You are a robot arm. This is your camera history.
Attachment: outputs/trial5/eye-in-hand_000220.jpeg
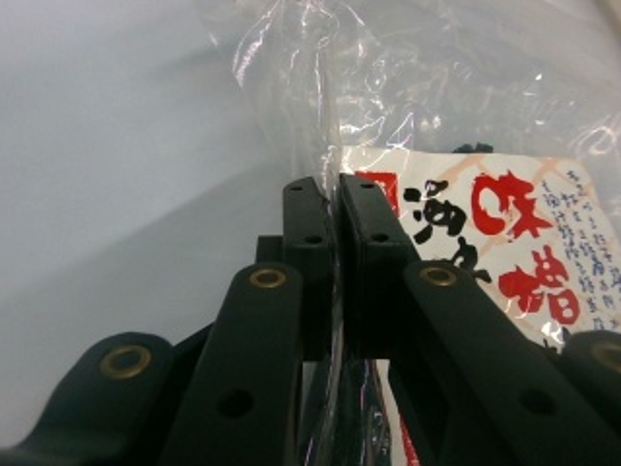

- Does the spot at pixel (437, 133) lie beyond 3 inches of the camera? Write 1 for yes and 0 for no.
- 1
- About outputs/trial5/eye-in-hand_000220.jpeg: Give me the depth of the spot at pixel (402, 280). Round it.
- ~3 inches.
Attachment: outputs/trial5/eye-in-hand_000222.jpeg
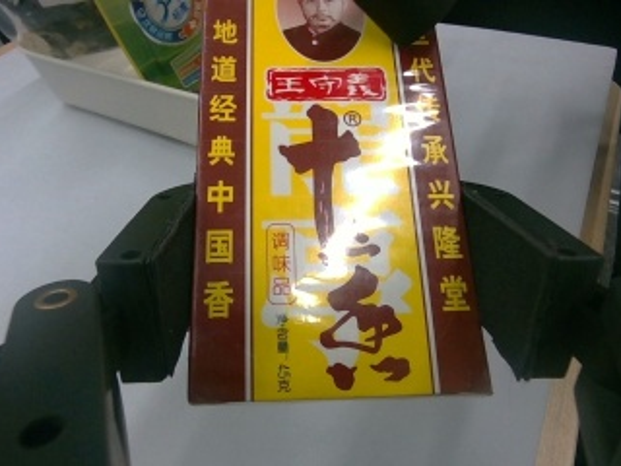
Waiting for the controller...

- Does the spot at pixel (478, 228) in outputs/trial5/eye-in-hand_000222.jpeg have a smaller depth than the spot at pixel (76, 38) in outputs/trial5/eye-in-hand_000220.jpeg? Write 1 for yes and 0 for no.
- 1
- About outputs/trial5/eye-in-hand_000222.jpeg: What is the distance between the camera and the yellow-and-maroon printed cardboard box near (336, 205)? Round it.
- ~4 inches.
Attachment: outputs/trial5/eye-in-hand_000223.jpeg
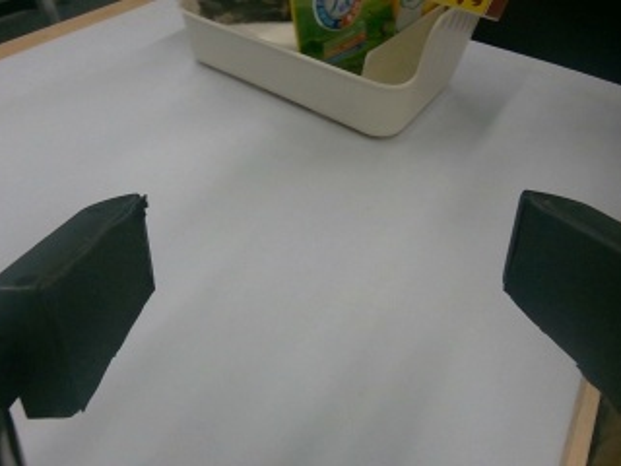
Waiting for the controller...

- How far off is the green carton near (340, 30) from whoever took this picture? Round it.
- ~12 inches.
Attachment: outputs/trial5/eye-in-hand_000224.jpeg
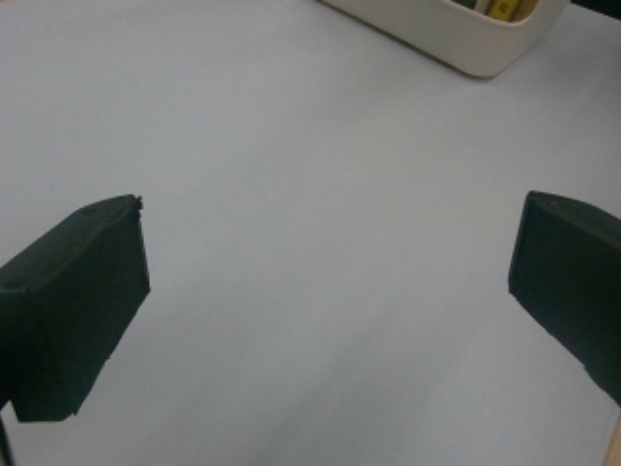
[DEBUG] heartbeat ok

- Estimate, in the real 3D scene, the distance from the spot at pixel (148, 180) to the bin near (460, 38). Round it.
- ~10 inches.
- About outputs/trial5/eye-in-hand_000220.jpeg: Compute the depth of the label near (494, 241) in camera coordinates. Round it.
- ~4 inches.
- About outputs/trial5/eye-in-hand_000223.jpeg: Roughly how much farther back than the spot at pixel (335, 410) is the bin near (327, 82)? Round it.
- ~5 inches.
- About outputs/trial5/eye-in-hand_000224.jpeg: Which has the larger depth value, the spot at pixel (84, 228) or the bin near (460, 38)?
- The bin near (460, 38).
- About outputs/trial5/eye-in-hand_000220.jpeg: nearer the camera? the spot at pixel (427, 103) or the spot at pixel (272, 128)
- The spot at pixel (272, 128).
